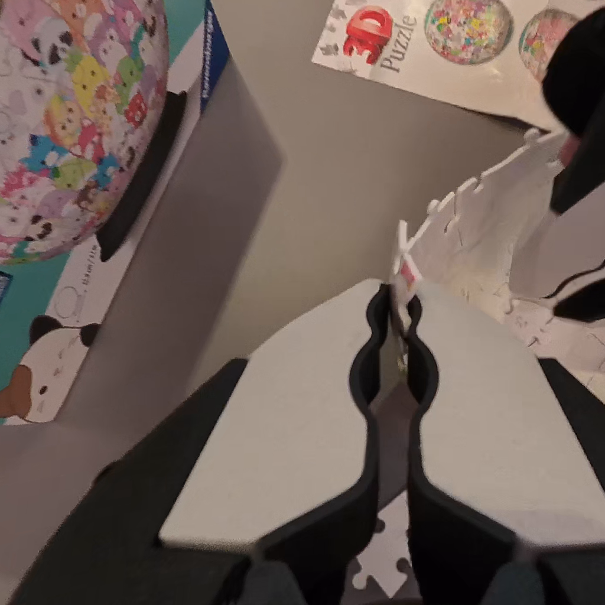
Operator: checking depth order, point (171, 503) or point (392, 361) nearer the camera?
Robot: Closer: point (171, 503)
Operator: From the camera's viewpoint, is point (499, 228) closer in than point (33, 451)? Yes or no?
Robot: yes
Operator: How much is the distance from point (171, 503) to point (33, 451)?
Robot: Straight line: 0.181 metres.
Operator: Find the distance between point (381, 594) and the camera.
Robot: I'd say 0.188 metres.
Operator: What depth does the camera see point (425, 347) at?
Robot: 0.094 metres, roughly.
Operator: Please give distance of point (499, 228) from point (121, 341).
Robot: About 0.171 metres.
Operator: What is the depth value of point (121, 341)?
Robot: Its depth is about 0.231 metres.
